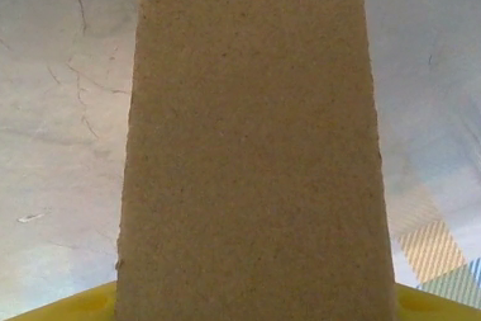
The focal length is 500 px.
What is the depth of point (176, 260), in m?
0.072
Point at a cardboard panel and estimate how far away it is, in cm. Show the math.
Pixel: (251, 192)
Edge pixels: (123, 198), (384, 198)
Size in pixels = 384 - 123 = 261 px
Actual size ≈ 3.9 cm
Distance = focal length · actual size / size in pixels = 500 · 3.9 / 261 = 7.5 cm
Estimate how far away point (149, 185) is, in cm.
7.5
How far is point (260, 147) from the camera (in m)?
0.076
